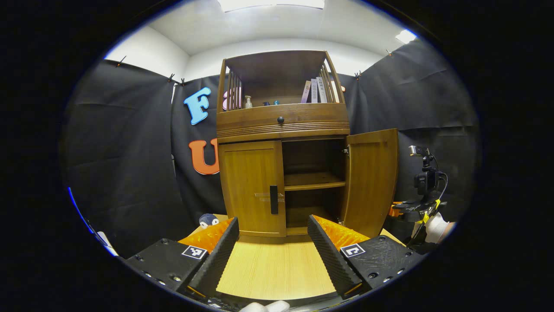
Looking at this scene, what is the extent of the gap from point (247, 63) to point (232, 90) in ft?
0.645

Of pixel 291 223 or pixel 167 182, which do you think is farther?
pixel 167 182

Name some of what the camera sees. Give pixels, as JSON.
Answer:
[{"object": "shoe cabinet", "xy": [283, 143]}, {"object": "pale wooden bench", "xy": [277, 268]}]

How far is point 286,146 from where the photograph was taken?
83.8 centimetres

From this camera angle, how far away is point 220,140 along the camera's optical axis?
0.511m

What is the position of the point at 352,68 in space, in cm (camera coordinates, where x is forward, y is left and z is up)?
(95.9, -78.8, 104.6)

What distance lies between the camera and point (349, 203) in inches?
18.59

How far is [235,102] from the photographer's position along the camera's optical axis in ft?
2.289

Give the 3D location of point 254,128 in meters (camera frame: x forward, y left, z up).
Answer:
(0.500, 0.081, 0.129)

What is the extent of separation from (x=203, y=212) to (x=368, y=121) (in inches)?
65.66

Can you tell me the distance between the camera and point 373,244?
0.200ft

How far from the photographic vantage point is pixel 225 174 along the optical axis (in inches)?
20.91

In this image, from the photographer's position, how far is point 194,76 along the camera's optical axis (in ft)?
3.175

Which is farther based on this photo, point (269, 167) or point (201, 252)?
point (269, 167)

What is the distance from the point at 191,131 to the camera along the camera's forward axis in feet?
2.987

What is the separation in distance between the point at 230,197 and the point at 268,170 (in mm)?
215

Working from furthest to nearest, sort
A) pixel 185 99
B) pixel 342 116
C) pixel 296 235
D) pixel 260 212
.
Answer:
pixel 185 99, pixel 296 235, pixel 260 212, pixel 342 116

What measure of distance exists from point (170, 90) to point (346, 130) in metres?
1.309
